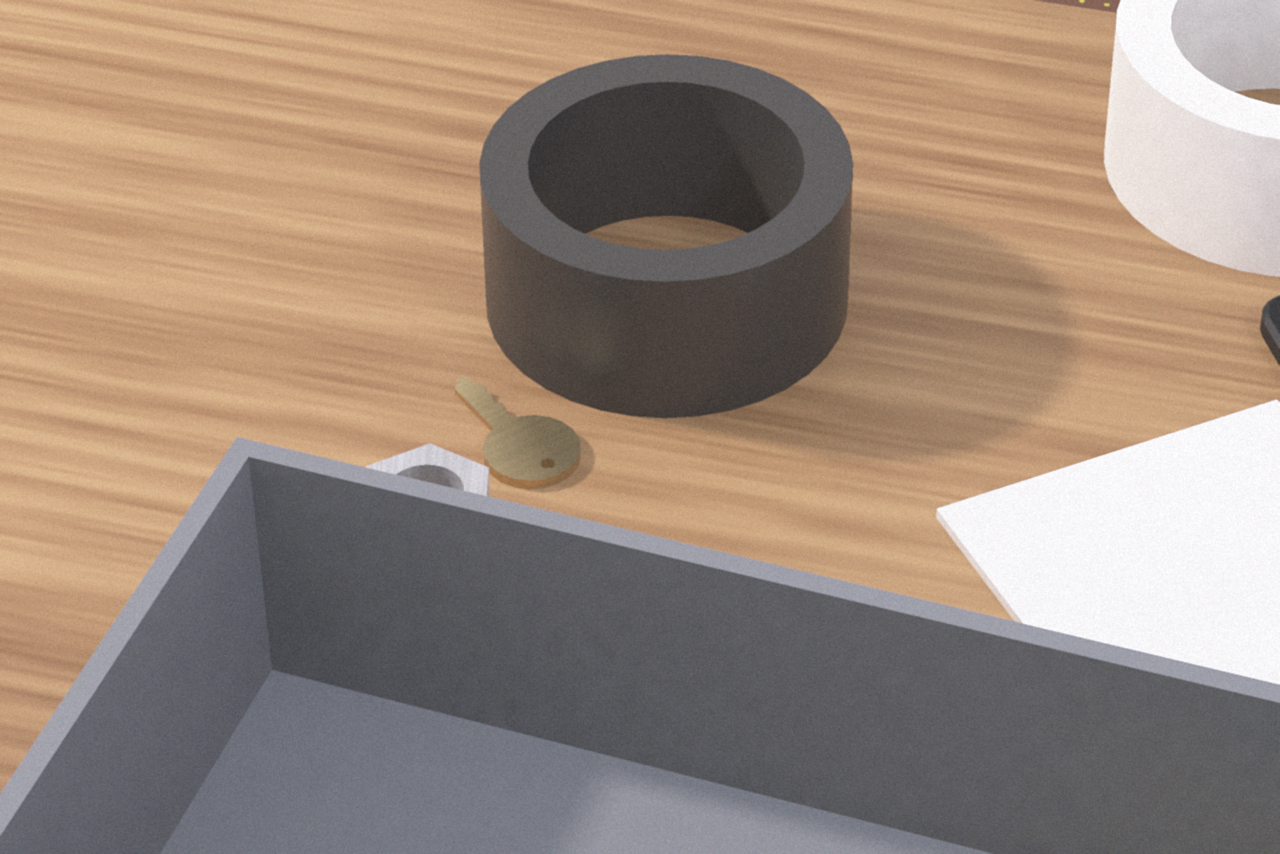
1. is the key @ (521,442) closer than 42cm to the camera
No.
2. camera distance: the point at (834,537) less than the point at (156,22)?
Yes.
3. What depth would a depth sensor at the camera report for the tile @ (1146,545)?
~93.2cm.
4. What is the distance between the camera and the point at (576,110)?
~100.7cm.
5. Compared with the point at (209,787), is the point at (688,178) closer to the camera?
No.
